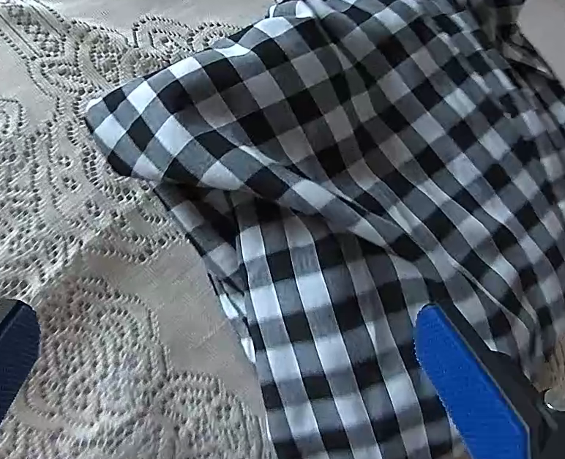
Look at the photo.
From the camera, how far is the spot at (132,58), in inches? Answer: Roughly 8.1 inches
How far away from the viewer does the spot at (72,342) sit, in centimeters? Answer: Roughly 16.4 centimeters
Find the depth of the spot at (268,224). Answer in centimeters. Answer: Roughly 17.8 centimeters
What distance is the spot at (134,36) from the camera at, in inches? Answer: Roughly 8.3 inches
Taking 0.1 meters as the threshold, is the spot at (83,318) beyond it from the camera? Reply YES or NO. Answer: YES
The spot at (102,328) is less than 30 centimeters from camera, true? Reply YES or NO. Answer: YES
